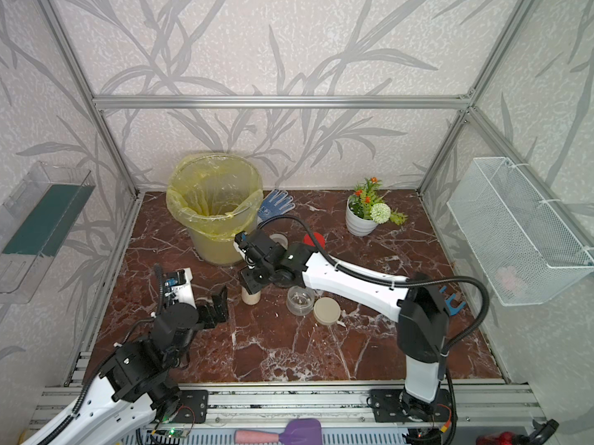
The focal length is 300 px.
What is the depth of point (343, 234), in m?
1.10
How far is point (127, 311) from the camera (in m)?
0.92
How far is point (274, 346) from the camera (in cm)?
85.0
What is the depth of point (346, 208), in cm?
104.3
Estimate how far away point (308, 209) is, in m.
1.18
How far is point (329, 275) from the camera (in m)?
0.55
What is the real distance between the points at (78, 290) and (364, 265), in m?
0.91
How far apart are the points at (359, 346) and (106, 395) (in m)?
0.64
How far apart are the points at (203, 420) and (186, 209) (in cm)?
51.8
